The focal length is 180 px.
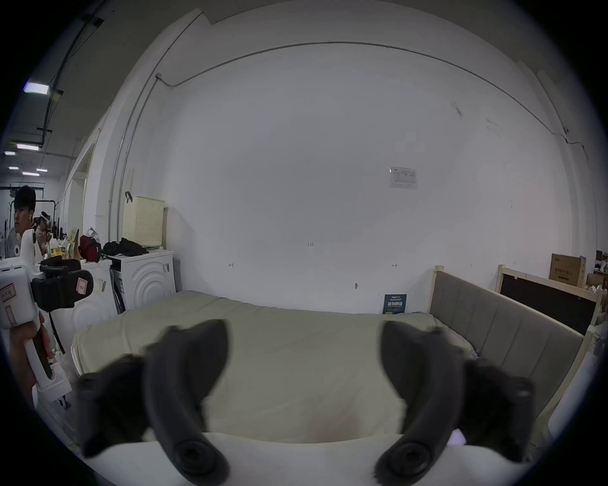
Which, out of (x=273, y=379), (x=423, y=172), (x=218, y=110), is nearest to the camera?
(x=273, y=379)

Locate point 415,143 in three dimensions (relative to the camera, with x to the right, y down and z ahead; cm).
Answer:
(86.1, -76.9, 107.8)

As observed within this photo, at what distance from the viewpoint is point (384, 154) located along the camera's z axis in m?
1.13

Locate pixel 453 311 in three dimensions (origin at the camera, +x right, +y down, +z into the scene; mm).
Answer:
(850, 388, 742)

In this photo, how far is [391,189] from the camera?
114.1 cm

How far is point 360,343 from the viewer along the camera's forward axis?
77.3 centimetres

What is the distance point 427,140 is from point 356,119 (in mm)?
593

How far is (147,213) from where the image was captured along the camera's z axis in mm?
1224

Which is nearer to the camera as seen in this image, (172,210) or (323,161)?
(323,161)

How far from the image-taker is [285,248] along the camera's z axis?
1297mm

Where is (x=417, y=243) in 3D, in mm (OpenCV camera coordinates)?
(808, 1, 1125)

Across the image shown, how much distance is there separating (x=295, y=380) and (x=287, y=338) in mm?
299

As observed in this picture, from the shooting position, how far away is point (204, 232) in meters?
1.43

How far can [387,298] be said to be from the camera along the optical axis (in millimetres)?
1181

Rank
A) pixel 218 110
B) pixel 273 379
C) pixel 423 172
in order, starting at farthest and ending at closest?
1. pixel 218 110
2. pixel 423 172
3. pixel 273 379

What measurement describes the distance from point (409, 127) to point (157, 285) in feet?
7.96

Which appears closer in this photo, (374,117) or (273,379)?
(273,379)

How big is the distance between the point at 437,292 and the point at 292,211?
3.879 feet

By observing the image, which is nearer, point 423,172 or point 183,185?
point 423,172

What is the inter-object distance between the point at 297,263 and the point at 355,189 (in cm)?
66.2

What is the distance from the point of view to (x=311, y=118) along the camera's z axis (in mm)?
1217

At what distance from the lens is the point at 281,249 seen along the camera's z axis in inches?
51.30

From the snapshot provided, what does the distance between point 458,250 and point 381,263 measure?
67.0 centimetres
